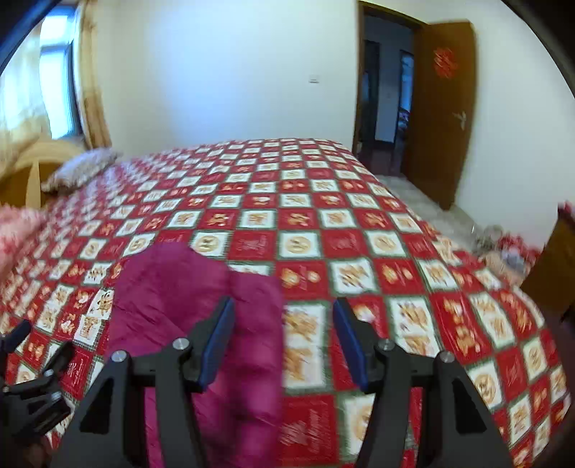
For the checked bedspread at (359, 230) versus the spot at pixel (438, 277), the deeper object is the checked bedspread at (359, 230).
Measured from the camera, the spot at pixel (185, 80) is 152.1 cm away.
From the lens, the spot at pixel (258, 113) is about 184.9 cm away.
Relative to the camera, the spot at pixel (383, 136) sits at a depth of 350.2 cm.
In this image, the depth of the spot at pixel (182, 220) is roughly 53.4 cm.
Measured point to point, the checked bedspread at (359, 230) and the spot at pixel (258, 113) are 188.7 cm apart.
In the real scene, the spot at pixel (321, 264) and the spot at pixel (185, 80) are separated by 219.6 cm, point to point.
